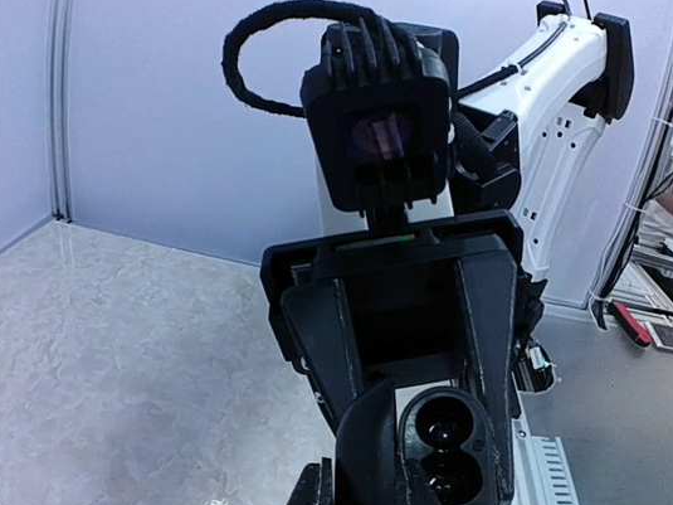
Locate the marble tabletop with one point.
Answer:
(115, 359)

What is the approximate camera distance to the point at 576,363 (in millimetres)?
567

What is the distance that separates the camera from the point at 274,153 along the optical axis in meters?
0.685

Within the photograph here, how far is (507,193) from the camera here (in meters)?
0.259

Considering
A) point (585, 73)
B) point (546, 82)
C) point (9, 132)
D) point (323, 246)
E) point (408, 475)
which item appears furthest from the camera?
point (9, 132)

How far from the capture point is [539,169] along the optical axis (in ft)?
1.329

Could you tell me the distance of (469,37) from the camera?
567 millimetres

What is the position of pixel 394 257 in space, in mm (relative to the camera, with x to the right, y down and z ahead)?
(20, 2, 156)

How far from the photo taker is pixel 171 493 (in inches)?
12.80

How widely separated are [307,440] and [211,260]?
36.5 cm

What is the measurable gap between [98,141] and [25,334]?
0.405m

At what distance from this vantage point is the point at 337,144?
11.4cm

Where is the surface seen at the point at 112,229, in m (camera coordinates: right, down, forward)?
(-0.436, -0.045, 0.791)

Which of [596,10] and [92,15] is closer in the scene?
[596,10]

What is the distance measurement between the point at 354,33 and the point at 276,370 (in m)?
0.435

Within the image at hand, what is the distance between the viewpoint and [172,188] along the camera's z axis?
73.6 centimetres

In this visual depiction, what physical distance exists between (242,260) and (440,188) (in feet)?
2.214
